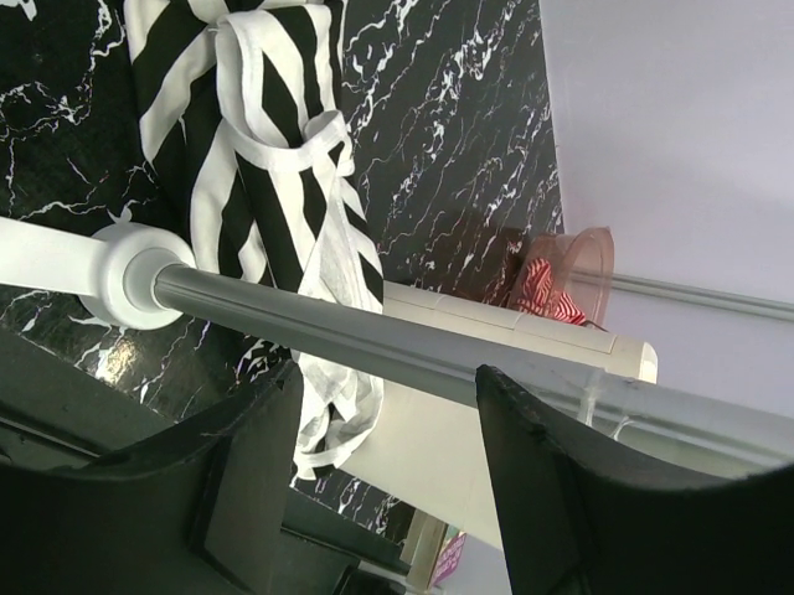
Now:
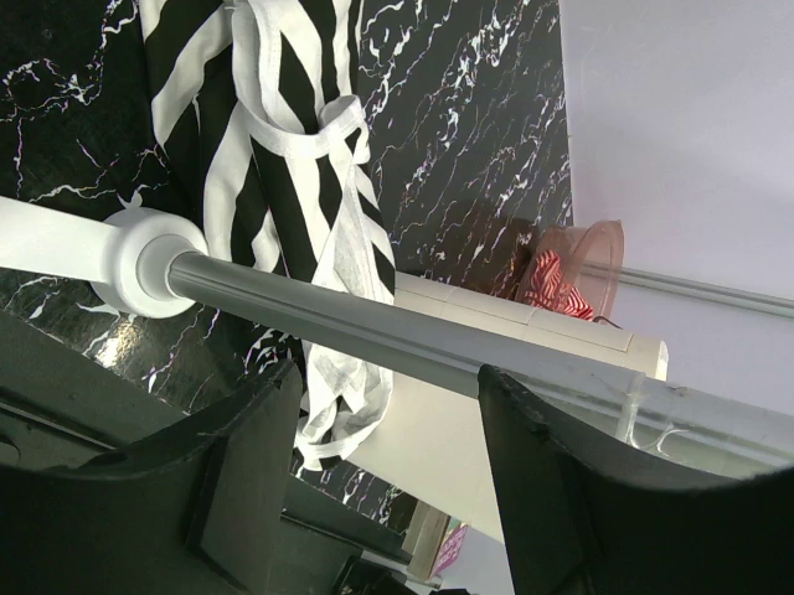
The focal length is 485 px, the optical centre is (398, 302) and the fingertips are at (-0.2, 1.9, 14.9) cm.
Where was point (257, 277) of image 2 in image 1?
[245, 288]
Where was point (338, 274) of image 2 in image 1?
[324, 284]
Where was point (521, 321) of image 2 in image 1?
[508, 326]
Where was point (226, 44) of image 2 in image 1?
[211, 64]
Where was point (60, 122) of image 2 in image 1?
[51, 141]
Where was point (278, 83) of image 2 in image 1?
[261, 100]
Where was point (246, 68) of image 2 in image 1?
[230, 87]
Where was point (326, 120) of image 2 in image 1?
[310, 135]
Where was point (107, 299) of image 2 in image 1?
[95, 312]
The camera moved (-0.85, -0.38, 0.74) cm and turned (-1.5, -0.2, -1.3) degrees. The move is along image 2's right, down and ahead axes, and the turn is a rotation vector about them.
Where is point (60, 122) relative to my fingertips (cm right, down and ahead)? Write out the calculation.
Match in image 1: (51, 141)
Lens distortion: small
With the camera's turn undone = (51, 141) rotated by (1.5, 0.2, 1.3) degrees = (54, 119)
Parallax in x = 54 - 60 = -6 px, too small to triangulate
Estimated depth ~ 22.4 cm
Right of the camera ~ -15.9 cm
Down from the camera ~ -8.5 cm
From the fingertips = (right, down, depth) - fingertips = (-15.9, -8.5, 22.4) - (-0.2, 1.9, 14.9) = (-15.7, -10.4, 7.5) cm
Would closing now pinch that exact spot? no
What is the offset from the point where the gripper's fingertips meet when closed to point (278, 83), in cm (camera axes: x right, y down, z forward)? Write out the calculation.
Match in image 1: (261, 100)
Lens distortion: small
With the camera's turn undone = (261, 100) rotated by (1.5, 0.2, 1.3) degrees = (266, 82)
Parallax in x = 266 - 278 = -12 px
Pixels from centre = 266 - 398 = -132 px
Depth = (focal length * move right - pixels from centre * move ahead) / parallax = (485 * (-0.85) - (-132) * 0.74) / (-12) = (-412.25 - (-97.68)) / (-12) = -314.57 / (-12) = 26.2 cm
Right of the camera = (x - centre x) * depth / focal length = (278 - 398) * 26.2 / 485 = -6.5 cm
Down from the camera = (y - centre y) * depth / focal length = (83 - 302) * 26.2 / 485 = -11.8 cm
From the fingertips = (right, down, depth) - fingertips = (-6.5, -11.8, 26.2) - (-0.2, 1.9, 14.9) = (-6.3, -13.7, 11.3) cm
Would closing now pinch that exact spot? no
